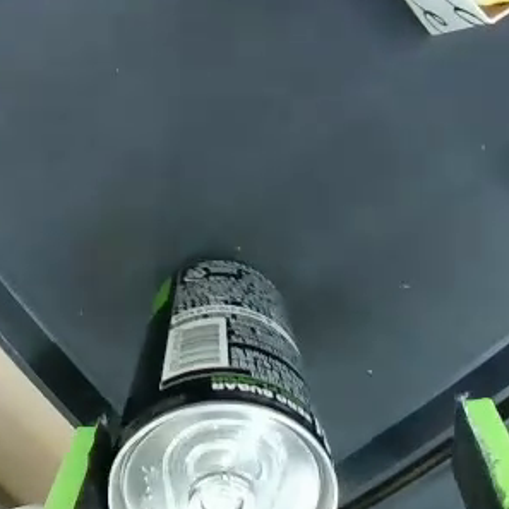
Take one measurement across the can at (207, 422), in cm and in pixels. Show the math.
Real span: about 4.2 cm
Endpoints: (117, 445), (308, 398)
Span in pixels = sqrt((308 - 117)^2 + (445 - 398)^2) = 197 px
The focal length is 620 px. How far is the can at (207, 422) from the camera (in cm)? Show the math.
Distance from the camera = focal length * real span / span in pixels = 620 * 4.2 / 197 = 13.2 cm
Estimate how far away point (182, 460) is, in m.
0.122
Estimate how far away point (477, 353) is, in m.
0.248
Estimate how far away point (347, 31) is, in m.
0.213
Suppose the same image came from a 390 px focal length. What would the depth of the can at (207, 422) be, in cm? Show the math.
Distance from the camera = focal length * real span / span in pixels = 390 * 4.2 / 197 = 8.3 cm
